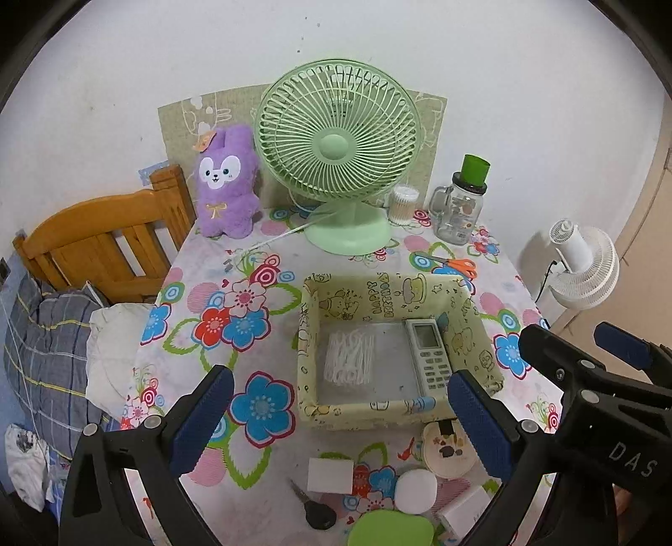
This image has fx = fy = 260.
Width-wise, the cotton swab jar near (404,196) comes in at 55 millimeters.
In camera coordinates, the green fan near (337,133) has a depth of 257 millimeters.
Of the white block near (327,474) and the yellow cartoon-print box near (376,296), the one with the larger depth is the yellow cartoon-print box.
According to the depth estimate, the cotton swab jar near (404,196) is 483 millimeters from the camera.
